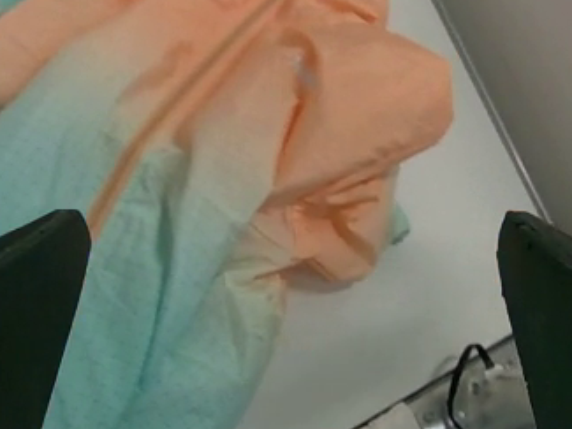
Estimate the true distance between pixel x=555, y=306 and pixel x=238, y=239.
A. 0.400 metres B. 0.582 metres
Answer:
A
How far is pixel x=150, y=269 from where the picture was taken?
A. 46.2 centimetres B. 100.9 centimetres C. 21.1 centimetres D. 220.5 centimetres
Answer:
A
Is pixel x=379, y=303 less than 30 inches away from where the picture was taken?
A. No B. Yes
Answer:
B
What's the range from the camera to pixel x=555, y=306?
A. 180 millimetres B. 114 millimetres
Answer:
B
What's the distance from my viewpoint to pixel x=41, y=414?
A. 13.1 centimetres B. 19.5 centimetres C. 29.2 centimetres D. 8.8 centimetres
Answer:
A
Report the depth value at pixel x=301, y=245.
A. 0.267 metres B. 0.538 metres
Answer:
B
